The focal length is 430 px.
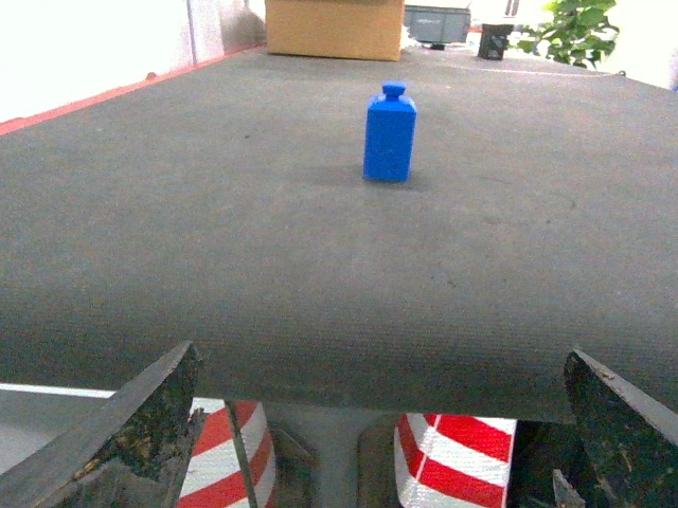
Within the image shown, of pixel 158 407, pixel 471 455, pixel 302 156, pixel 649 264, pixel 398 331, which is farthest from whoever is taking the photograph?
pixel 471 455

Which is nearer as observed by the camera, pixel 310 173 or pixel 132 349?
pixel 132 349

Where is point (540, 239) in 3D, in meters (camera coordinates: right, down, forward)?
(0.161, -0.020, 0.345)

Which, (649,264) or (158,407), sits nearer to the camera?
(158,407)

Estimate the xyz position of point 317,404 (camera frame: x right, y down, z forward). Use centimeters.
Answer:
(-1.5, 8.4, 25.5)

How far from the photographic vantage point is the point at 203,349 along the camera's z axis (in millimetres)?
252

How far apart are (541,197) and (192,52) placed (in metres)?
1.103

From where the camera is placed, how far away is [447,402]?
271 millimetres

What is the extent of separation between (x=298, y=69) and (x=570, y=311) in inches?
43.37

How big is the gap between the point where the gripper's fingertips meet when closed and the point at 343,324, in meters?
0.157

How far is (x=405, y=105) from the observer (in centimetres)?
40.5

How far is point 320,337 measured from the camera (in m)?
0.257

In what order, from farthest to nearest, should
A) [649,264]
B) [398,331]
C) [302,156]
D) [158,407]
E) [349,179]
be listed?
1. [302,156]
2. [349,179]
3. [649,264]
4. [398,331]
5. [158,407]

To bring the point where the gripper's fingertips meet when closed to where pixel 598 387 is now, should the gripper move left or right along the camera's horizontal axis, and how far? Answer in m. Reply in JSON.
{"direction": "right", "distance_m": 0.044}

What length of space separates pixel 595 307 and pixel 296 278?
19.6 centimetres

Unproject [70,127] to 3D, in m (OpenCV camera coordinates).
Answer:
(-0.361, -0.183, 0.567)

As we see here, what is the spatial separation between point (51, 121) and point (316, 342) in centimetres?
56.2

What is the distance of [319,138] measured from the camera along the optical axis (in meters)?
0.569

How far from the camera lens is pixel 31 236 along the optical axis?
0.316m

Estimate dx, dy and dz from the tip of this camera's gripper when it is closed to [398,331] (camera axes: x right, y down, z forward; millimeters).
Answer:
(24, 17, 152)

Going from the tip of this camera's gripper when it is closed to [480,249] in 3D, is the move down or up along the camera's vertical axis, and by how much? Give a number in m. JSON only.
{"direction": "up", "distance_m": 0.034}

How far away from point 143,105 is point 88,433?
0.744m

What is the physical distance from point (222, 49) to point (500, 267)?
1.418 meters

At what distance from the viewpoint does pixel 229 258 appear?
301 mm

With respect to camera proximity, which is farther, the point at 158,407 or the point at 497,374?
the point at 497,374

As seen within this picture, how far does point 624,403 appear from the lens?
8.1cm

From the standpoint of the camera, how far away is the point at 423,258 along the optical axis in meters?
0.311
